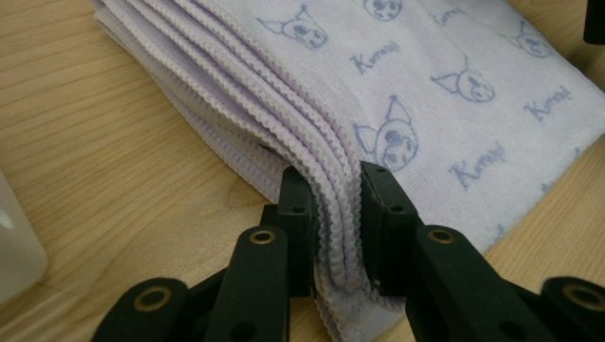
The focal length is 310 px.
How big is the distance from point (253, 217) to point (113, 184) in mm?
52

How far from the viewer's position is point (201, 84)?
0.319ft

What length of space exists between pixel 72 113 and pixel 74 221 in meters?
0.046

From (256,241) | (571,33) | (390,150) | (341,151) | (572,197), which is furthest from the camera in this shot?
(571,33)

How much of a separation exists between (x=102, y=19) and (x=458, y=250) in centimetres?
15.9

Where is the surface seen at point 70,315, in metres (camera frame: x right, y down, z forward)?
(-0.069, 0.043, 0.091)

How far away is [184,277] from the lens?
0.101 metres

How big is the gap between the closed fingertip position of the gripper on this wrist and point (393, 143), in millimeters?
33

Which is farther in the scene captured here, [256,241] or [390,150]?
[390,150]

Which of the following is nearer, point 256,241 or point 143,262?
point 256,241

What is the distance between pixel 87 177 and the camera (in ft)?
0.363

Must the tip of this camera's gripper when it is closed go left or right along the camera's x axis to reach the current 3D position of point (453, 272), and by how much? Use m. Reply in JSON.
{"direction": "right", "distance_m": 0.019}

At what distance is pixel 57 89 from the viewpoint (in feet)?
0.408

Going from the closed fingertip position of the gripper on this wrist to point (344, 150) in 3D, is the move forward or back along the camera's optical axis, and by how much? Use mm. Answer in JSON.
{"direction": "back", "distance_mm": 17}

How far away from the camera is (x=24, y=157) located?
4.31 inches

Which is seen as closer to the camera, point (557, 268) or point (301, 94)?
point (301, 94)

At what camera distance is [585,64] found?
20.6cm

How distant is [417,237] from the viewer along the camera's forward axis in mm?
69

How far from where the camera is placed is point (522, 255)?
0.434 ft

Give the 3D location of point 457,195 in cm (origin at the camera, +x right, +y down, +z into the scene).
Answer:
(6.0, 1.0, 12.0)

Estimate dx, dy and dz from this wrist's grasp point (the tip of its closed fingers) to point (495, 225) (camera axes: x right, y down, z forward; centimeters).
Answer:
(6.5, 1.4, 0.6)

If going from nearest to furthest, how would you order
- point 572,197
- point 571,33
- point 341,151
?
point 341,151 < point 572,197 < point 571,33

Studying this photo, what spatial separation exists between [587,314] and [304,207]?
0.055 metres

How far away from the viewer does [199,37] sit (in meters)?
0.098

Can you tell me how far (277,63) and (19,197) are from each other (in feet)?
0.320

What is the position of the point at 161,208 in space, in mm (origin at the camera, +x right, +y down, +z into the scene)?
(-50, 13, 110)

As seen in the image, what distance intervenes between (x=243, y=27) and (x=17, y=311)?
0.355 feet
